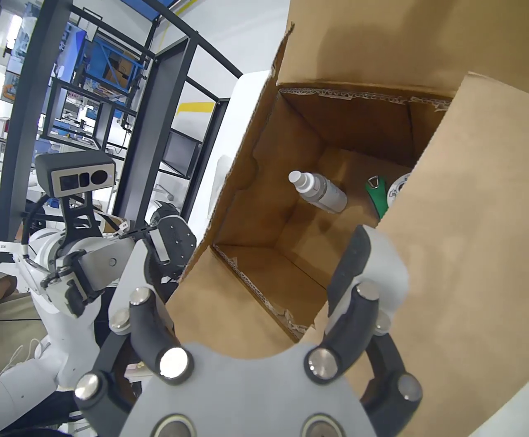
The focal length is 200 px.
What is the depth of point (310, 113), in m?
0.272
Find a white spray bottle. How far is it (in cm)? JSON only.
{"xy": [318, 193], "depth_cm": 26.2}
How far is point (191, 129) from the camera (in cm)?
187.3
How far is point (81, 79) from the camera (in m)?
2.203
